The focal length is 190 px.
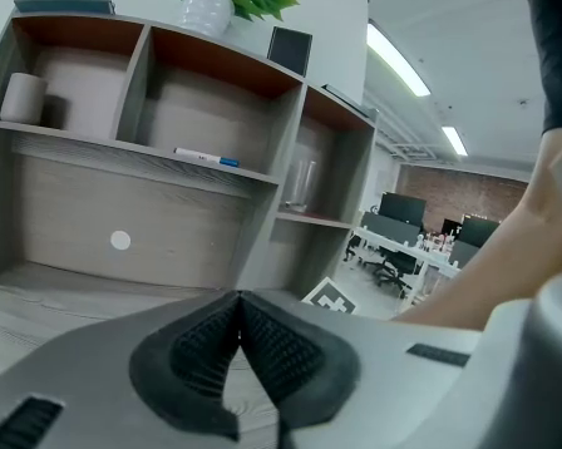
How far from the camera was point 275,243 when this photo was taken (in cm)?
57.1

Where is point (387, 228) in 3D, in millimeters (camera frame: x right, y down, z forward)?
(1410, 81, 2469)

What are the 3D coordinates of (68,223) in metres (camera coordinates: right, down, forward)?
(-0.477, 0.017, 0.267)

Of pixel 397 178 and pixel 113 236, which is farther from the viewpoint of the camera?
pixel 397 178

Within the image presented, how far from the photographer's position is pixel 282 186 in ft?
1.197

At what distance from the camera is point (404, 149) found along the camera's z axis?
4.336 m

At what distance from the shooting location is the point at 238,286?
1.494 ft

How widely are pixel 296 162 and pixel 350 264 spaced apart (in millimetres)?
3553

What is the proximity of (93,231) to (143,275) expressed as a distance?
16.8 centimetres

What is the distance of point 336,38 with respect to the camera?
460 mm

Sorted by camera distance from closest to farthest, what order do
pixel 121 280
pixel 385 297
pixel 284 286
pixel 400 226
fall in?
1. pixel 121 280
2. pixel 284 286
3. pixel 400 226
4. pixel 385 297

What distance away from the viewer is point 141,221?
0.362m

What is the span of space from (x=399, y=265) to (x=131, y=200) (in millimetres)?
3189

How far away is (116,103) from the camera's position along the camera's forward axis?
251mm

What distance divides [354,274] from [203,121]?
11.006 feet

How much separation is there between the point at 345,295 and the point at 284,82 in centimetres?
39.7

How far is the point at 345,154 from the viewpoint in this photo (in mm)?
540

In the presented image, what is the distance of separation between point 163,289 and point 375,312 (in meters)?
2.384

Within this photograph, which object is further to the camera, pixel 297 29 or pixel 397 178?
pixel 397 178

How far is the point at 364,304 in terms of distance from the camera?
89.60 inches

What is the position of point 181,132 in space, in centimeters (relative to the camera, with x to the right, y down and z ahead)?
(-21.4, -20.3, 34.5)

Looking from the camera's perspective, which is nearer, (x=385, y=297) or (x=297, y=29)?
(x=297, y=29)

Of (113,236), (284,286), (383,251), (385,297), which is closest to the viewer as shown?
(113,236)
